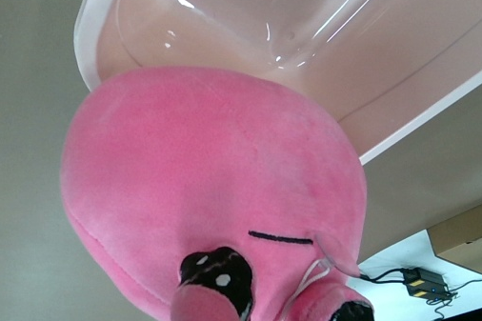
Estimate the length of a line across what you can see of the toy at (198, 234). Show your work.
Actual size ≈ 15.9 cm
Edge pixels: (94, 258), (365, 198)
Apparent size = sqrt((365 - 94)^2 + (258 - 198)^2) = 278 px
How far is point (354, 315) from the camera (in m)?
0.17
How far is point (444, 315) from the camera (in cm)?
118.6
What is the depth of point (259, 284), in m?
0.17
